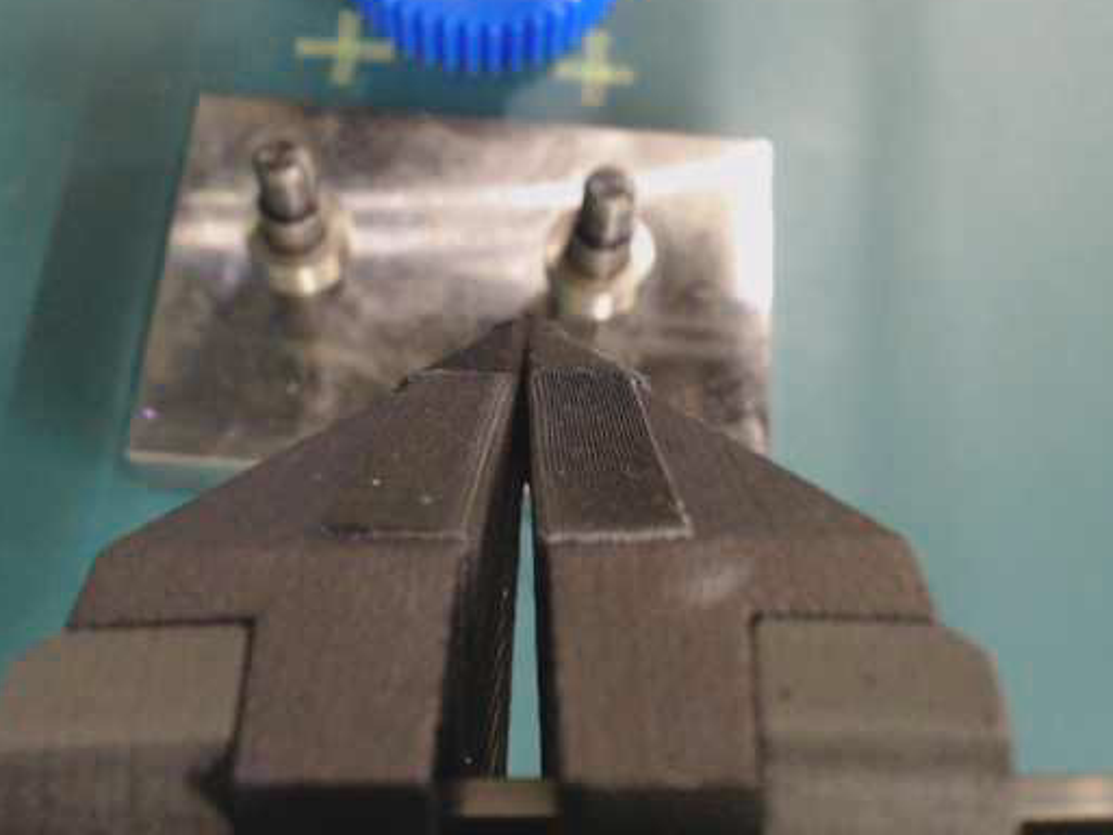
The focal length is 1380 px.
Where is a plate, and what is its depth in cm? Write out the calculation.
Pixel: (454, 163)
Endpoints: (161, 276), (771, 322)
Size in the image = sqrt((771 - 161)^2 + (322 - 276)^2) = 612 px
Real size: about 14.6 cm
Distance from the camera = focal length * real size / size in the image = 1380 * 14.6 / 612 = 32.9 cm
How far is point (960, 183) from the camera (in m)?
0.378
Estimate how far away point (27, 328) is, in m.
0.346
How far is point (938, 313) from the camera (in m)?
0.361
